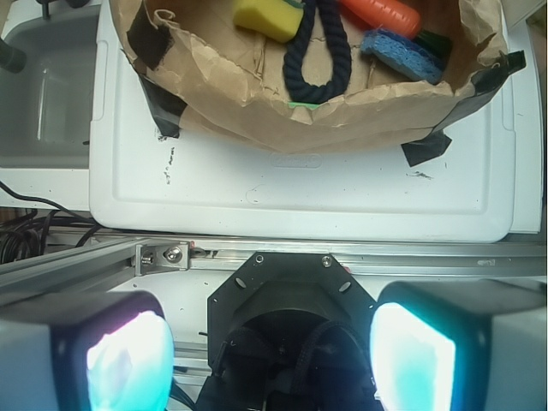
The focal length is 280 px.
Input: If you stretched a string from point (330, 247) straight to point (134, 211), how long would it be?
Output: roughly 7.6in
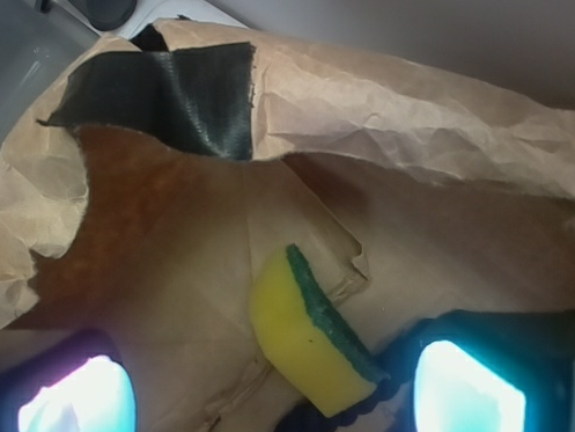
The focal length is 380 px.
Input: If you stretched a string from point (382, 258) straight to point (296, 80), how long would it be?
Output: roughly 4.4in
